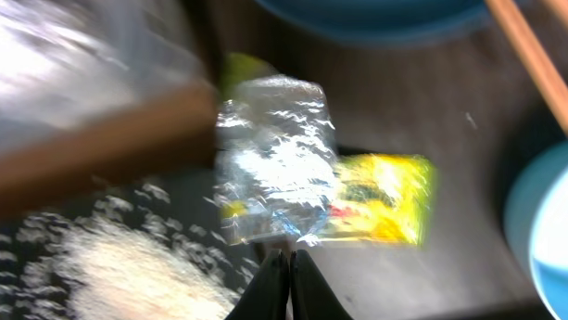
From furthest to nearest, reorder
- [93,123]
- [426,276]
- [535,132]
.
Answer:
[93,123] > [426,276] > [535,132]

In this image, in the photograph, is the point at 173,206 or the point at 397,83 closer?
the point at 397,83

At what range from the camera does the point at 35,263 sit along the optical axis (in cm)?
24.8

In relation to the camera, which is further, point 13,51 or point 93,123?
point 93,123

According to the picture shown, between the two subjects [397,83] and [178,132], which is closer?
[397,83]

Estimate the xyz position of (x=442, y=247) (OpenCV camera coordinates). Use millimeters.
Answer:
(105, 58, 199)

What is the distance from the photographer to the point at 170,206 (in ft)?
0.731

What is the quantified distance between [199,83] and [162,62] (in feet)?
0.100

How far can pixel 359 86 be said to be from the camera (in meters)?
0.192

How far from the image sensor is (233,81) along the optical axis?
0.199 meters

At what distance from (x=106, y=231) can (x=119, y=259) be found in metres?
0.024

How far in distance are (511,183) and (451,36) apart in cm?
9.9

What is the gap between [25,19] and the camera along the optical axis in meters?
0.189

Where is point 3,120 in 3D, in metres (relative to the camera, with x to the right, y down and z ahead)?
(-0.220, -0.031, 0.234)

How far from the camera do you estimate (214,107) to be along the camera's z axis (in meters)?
0.209

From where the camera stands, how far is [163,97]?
0.699 feet

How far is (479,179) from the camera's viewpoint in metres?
0.189

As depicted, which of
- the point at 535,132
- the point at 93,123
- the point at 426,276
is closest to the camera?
the point at 535,132

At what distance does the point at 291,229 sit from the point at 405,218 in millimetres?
80

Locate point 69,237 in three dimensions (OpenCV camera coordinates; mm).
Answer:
(-172, 62, 240)

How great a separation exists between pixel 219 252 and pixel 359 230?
0.103 meters

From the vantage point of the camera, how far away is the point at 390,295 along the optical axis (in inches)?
8.22

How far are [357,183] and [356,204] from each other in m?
0.014
